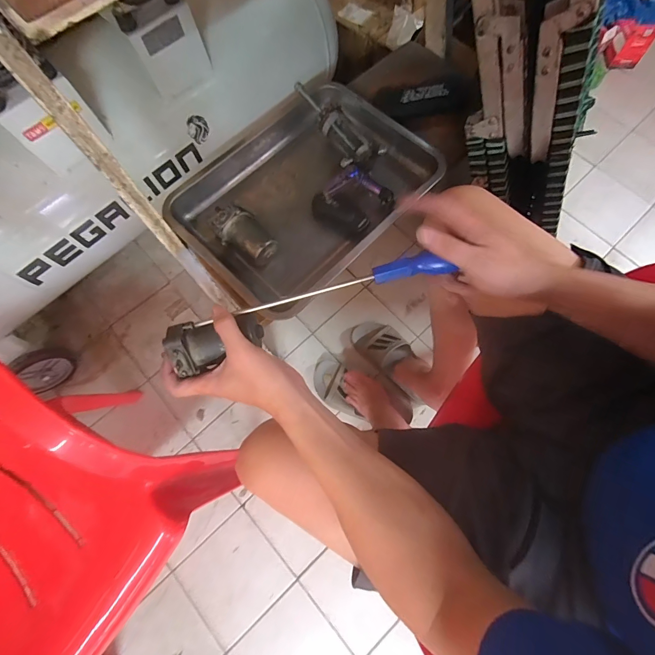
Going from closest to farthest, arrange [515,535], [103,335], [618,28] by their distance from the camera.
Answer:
[515,535] < [103,335] < [618,28]

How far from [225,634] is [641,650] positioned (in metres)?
0.85

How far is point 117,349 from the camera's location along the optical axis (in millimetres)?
943

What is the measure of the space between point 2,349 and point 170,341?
0.69 meters

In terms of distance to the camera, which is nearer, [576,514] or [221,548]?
[576,514]

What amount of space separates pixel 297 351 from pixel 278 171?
46.2cm

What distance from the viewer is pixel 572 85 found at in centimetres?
40.7

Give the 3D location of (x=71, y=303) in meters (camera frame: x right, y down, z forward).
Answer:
(-0.699, -0.067, 0.981)

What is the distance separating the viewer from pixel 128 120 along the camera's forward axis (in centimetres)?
66.4

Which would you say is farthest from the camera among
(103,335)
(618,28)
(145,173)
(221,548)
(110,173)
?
(618,28)

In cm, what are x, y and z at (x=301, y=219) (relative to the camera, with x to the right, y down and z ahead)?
(-4.3, -18.3, 59.4)

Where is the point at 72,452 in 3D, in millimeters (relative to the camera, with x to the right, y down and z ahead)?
(-269, 132, 381)

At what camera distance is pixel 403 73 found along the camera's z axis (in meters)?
0.68

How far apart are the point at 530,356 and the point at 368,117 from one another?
0.48 m

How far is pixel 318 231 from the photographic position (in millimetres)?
591

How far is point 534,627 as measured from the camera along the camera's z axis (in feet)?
0.73

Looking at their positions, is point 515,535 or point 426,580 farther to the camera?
point 515,535

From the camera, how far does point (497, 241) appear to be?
32.8cm

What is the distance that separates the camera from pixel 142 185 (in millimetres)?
721

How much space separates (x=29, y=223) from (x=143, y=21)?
390 mm

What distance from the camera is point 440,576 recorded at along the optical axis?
0.977 ft

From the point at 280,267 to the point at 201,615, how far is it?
76.4 cm

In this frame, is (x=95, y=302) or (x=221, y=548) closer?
(x=221, y=548)
